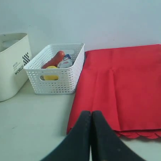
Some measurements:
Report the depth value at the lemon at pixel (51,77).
50 cm
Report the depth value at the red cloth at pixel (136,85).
48 cm
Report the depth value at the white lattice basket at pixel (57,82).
49 cm
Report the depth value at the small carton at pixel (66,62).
59 cm
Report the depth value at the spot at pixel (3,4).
61 cm
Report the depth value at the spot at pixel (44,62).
62 cm
